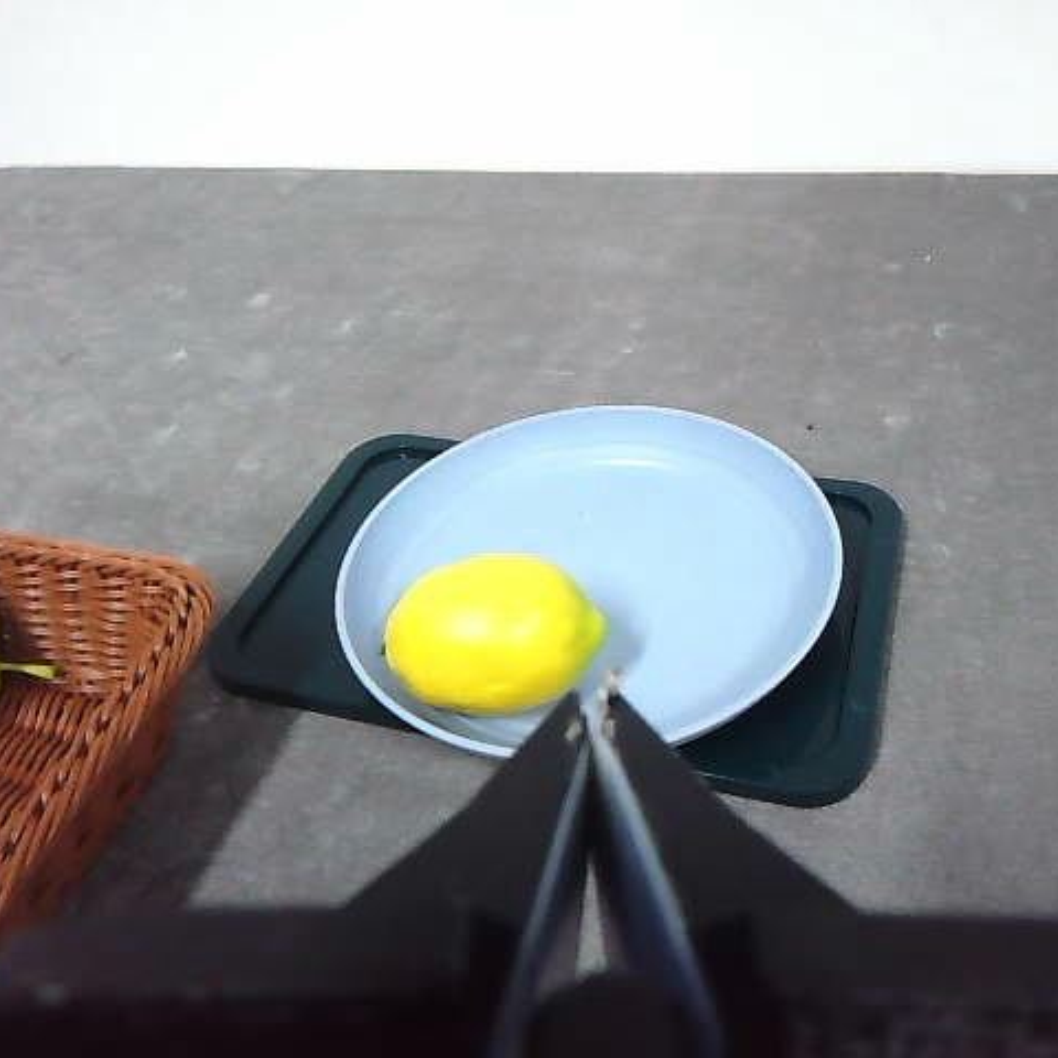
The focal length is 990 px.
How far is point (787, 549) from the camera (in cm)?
40.1
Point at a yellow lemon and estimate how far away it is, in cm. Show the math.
Location: (492, 631)
Edge pixels: (384, 634), (605, 634)
Apparent size = 605 − 384 = 221 px
True size ≈ 7.8 cm
Distance = focal length × true size ÷ apparent size = 990 × 7.8 ÷ 221 = 34.9 cm
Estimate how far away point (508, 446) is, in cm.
45.9
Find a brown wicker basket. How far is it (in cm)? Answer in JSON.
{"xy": [25, 752], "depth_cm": 38.8}
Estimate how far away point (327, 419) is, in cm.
54.5
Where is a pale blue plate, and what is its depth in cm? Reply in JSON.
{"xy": [708, 532], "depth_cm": 42.1}
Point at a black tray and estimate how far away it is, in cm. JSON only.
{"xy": [840, 730], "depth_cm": 34.6}
